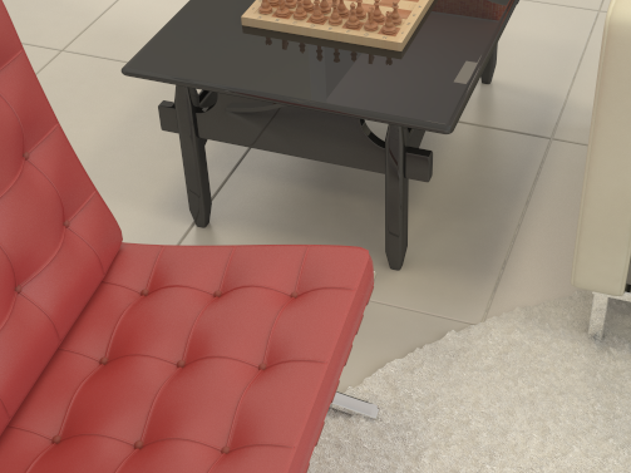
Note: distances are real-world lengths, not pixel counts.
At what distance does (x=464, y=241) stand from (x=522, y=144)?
15.9 inches

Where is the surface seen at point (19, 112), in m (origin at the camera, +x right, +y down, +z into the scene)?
(-0.45, -0.19, 1.73)

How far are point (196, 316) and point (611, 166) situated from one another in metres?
0.74

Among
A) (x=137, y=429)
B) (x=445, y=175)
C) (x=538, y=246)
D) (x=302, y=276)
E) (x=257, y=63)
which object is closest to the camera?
(x=137, y=429)

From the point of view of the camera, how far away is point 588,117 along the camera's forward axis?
9.19 feet

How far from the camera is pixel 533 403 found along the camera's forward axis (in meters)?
2.07

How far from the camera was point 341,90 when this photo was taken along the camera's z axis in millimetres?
2163

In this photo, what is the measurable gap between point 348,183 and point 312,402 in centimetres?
111

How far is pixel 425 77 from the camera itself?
2191 millimetres

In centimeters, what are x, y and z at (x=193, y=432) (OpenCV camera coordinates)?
(-17, 27, 158)

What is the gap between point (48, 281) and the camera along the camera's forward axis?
69.2 inches

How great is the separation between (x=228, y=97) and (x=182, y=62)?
0.39 feet

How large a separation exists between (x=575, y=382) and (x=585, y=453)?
0.17 meters

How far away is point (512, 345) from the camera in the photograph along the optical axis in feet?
7.17

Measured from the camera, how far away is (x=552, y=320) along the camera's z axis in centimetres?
223

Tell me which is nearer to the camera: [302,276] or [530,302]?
[302,276]

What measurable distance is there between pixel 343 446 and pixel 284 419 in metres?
0.47

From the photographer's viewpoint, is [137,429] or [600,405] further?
[600,405]

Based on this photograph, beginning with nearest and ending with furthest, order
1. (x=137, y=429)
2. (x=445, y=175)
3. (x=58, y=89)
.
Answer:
(x=137, y=429) → (x=445, y=175) → (x=58, y=89)

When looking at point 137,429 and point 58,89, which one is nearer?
point 137,429

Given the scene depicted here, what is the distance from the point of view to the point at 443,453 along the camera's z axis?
1.98m

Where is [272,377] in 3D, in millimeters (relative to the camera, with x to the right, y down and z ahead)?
(-61, 204, 1633)

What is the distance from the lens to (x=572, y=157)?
105 inches
